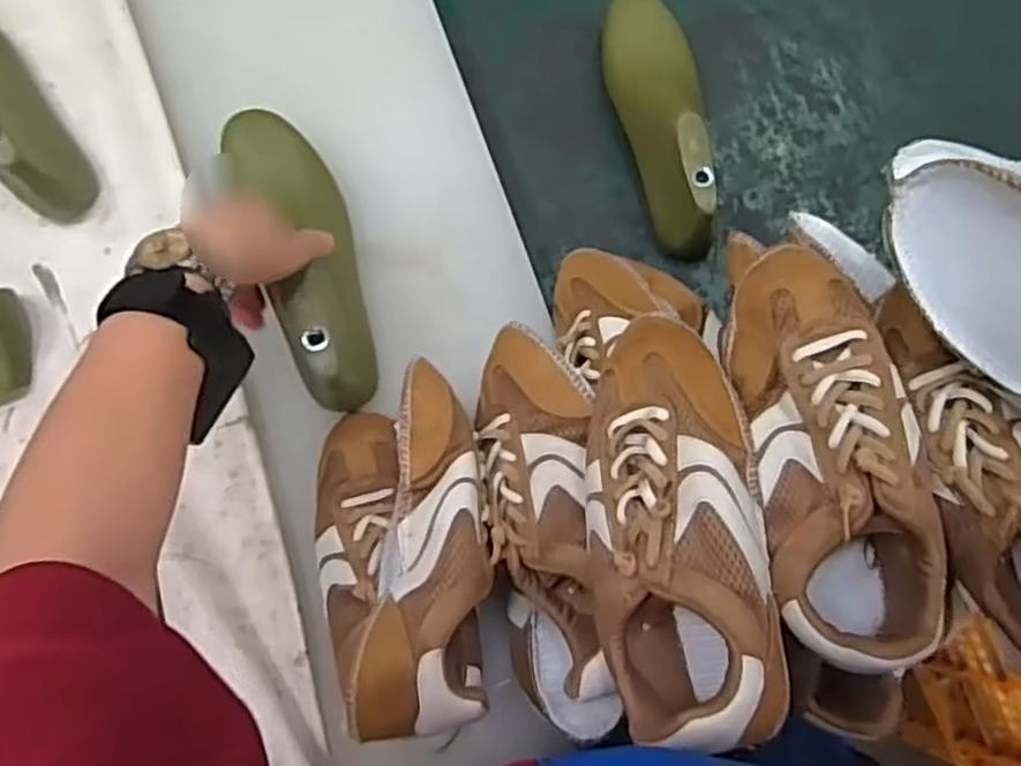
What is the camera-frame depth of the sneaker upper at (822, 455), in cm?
41.8
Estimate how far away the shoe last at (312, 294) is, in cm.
56.5
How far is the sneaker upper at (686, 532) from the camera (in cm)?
40.9
